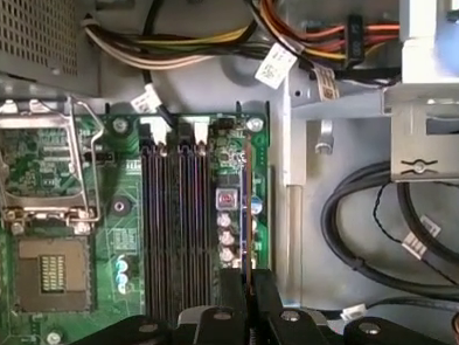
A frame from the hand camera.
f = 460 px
<question>What's the minimum gripper opening that fits around the empty processor socket at (50,269)?</question>
<answer>About 0.039m.</answer>
